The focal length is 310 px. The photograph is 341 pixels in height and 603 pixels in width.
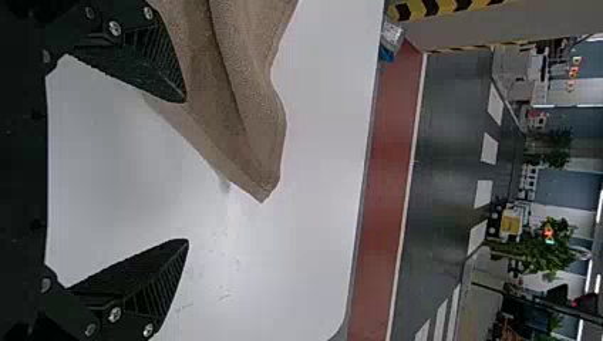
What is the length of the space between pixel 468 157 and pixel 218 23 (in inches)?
216.06

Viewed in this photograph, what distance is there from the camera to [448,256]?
477.1 centimetres

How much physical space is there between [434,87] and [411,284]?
2.198 meters

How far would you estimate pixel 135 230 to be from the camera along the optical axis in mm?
255

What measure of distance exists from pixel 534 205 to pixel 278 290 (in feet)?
51.965

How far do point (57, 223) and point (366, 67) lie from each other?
1.477ft

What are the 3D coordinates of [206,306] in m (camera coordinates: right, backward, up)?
(-0.103, -0.318, -0.142)

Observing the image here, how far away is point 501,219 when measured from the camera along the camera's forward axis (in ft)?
24.574

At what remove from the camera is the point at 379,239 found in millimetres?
2609

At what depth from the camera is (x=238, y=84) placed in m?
0.295

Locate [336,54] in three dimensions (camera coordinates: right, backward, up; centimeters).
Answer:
(4.3, -44.2, 16.4)

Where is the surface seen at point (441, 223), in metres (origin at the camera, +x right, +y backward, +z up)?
(1.839, -4.180, -0.742)

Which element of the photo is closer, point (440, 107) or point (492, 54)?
point (440, 107)

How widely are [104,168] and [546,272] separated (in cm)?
927.1

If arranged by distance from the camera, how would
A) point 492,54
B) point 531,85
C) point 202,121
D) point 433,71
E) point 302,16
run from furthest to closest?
point 531,85, point 492,54, point 433,71, point 302,16, point 202,121

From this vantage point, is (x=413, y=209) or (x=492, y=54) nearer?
(x=413, y=209)

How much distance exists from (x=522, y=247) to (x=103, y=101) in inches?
355.62

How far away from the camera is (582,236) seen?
470.41 inches

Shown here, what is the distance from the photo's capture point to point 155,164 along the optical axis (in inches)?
10.33

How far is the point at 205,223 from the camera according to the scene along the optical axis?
12.07 inches

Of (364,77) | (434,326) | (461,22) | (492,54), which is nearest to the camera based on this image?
(364,77)

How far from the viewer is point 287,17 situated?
1.163 ft

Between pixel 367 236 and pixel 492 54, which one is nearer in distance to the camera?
pixel 367 236
